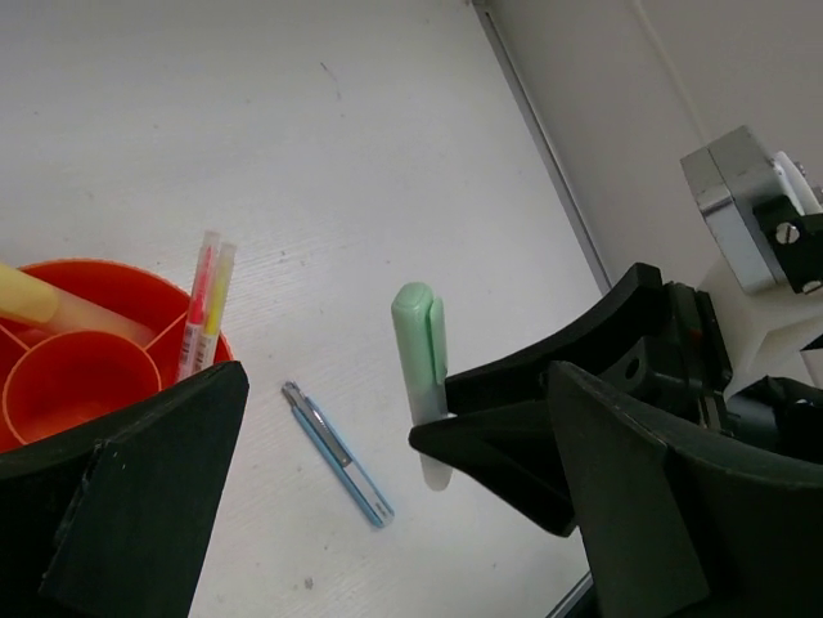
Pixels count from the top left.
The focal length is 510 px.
If the pale green pen at 418,318 were knocked directly away from the yellow pen at 215,303, would it slide toward the left or right edge of the picture?
Right.
Picture this frame reflected across its horizontal center line. On which side of the pale green pen at 418,318, left or right, does the yellow pen at 215,303 land?
Left.
If an ultrasonic sensor beside the lens pinged both, which echo would return first: the pale green pen at 418,318 or the grey-blue pen at 310,417?
The pale green pen.
In a depth map coloured red for near and blue for far, would the grey-blue pen at 310,417 be redder than the pale green pen at 418,318?
No.
